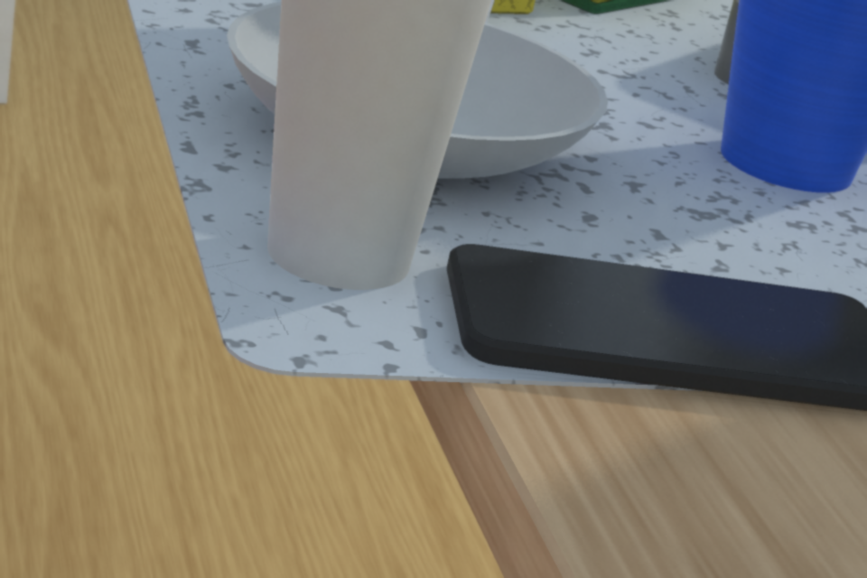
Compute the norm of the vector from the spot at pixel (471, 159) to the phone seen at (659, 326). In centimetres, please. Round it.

10

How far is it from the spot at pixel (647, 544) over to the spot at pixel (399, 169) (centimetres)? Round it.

14

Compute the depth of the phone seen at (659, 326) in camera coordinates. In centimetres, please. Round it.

53

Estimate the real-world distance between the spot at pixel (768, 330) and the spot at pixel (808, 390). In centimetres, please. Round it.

3

